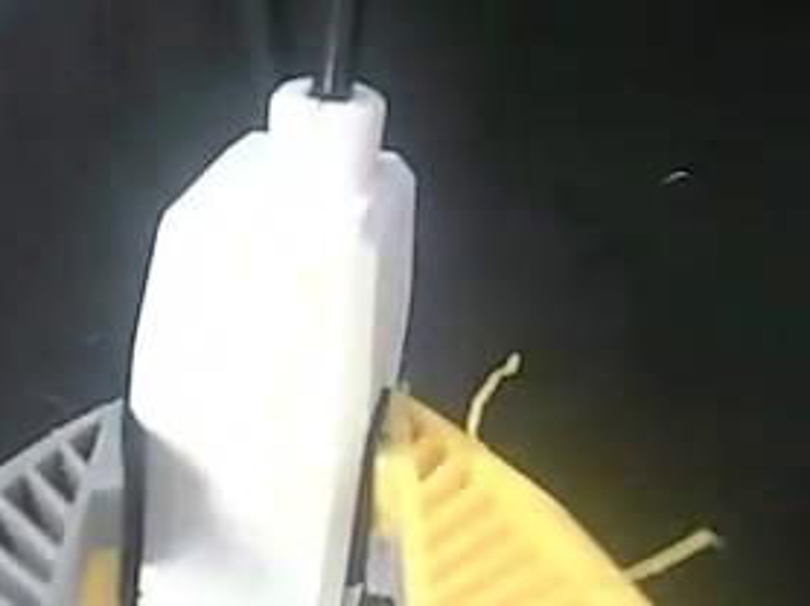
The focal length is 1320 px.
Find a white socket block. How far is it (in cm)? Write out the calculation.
Position in the image: (275, 301)
Opposite edges: (133, 373), (371, 413)
Size in pixels = √((371 - 133)² + (413 - 373)²) = 241 px
Real size ≈ 2.3 cm
Depth = focal length × real size / size in pixels = 1320 × 2.3 / 241 = 12.6 cm
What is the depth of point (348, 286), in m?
0.12
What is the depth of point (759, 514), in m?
0.21
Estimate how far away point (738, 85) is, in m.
0.19
